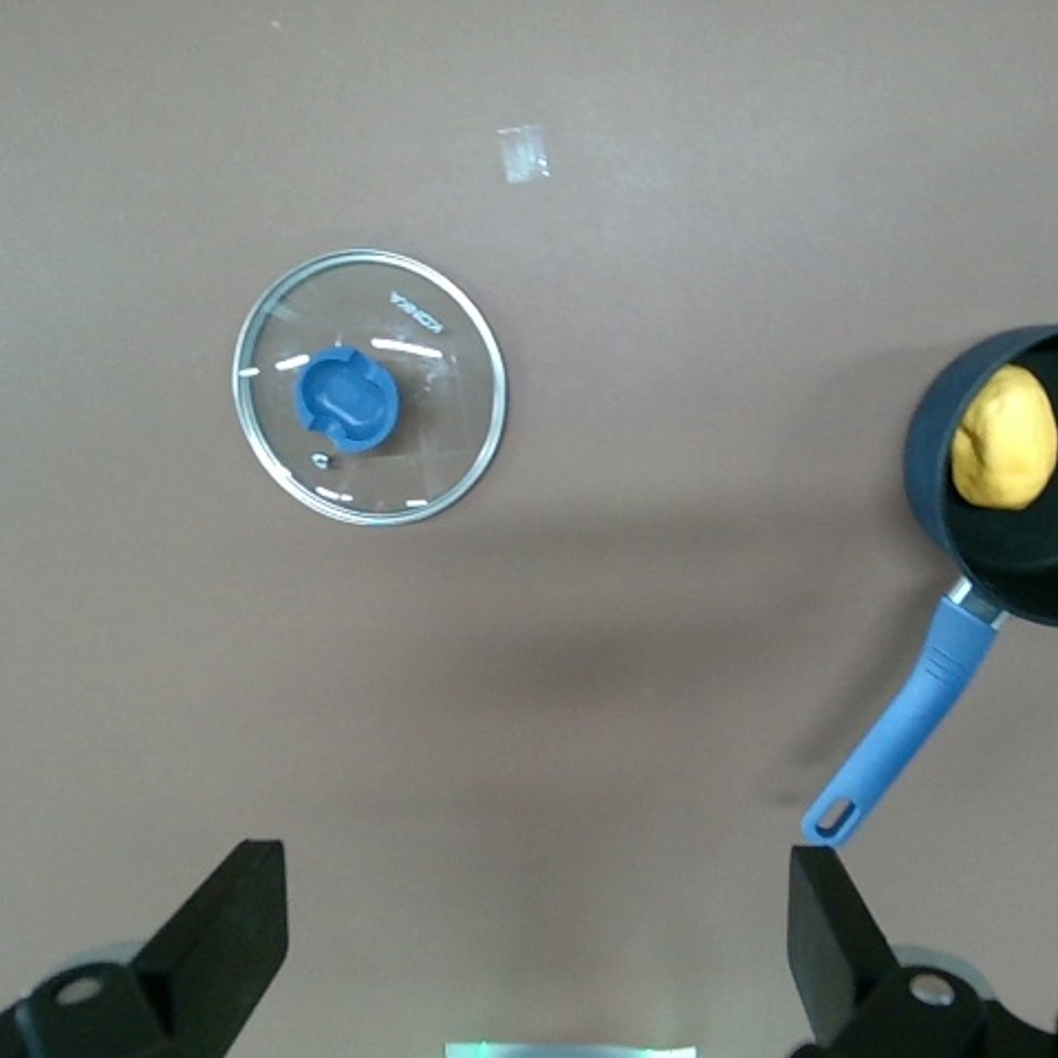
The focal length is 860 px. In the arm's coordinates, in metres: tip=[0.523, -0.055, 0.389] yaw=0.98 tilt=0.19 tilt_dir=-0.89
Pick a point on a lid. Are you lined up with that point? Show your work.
Lid: pixel (371, 389)
Spot straight below the gripper: (612, 470)
Error right in the image ≈ -0.136 m
Error up in the image ≈ 0.059 m
Image right, in the arm's axes = (cos(yaw), sin(yaw)) = (cos(0.98), sin(0.98)) = (0.557, 0.830)
Image up, in the arm's axes = (-sin(yaw), cos(yaw)) = (-0.830, 0.557)
Move = error right × image right + error up × image up = -0.136 × (0.557, 0.830) + 0.059 × (-0.830, 0.557) = (-0.125, -0.080) m
Goal = tip + move = (0.523, -0.055) + (-0.125, -0.080) = (0.398, -0.135) m
Distance to move = √((-0.125)² + (-0.080)²) = 0.148 m
Lined up (within 0.02 m)? 0.148 ≥ 0.02, so no
